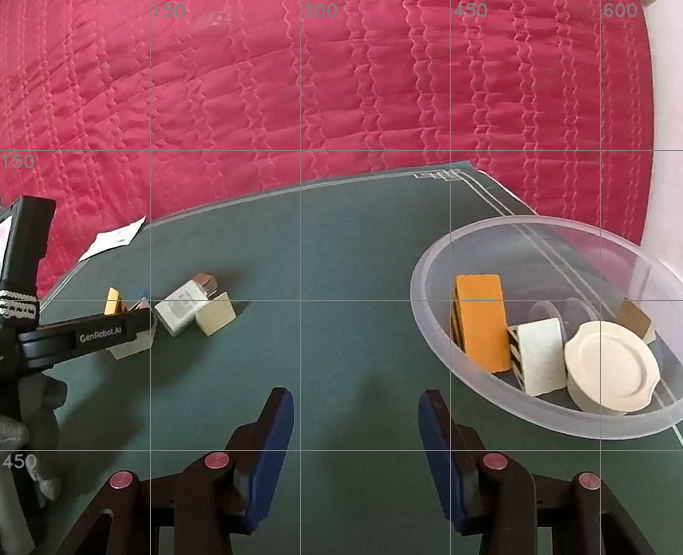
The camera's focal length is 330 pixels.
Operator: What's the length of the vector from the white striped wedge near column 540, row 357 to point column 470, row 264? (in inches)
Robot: 4.5 inches
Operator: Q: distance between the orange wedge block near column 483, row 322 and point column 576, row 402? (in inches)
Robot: 2.9 inches
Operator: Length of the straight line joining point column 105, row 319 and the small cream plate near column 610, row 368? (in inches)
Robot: 11.8 inches
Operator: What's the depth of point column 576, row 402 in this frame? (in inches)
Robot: 5.4 inches
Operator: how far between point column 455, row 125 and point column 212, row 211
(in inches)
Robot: 17.7 inches
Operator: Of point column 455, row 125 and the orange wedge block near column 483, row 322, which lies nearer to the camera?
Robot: the orange wedge block near column 483, row 322
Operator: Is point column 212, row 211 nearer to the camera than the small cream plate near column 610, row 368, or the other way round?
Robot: the small cream plate near column 610, row 368
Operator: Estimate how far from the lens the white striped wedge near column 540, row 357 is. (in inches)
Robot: 6.2 inches
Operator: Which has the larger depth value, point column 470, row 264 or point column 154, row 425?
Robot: point column 470, row 264
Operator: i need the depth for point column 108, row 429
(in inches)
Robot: 7.1 inches
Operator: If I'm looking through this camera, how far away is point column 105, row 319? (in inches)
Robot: 6.7 inches
